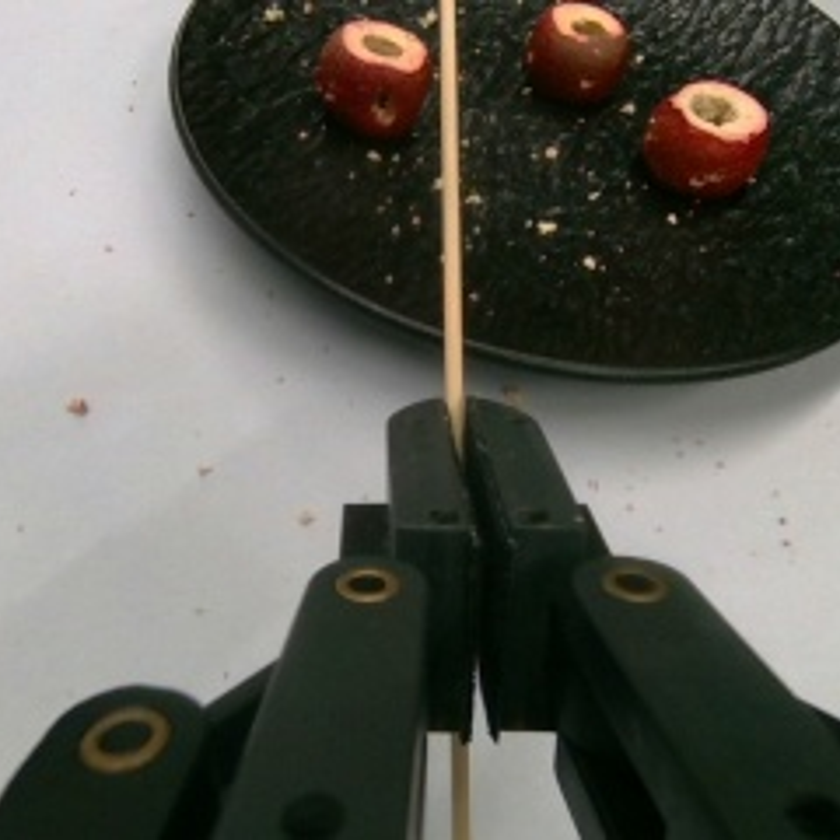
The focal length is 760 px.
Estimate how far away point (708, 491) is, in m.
0.17
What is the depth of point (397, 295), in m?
0.16
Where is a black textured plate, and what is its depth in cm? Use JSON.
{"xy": [631, 285], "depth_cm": 18.3}
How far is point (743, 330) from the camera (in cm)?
16.8
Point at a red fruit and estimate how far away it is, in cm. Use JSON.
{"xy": [705, 148], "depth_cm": 19.3}
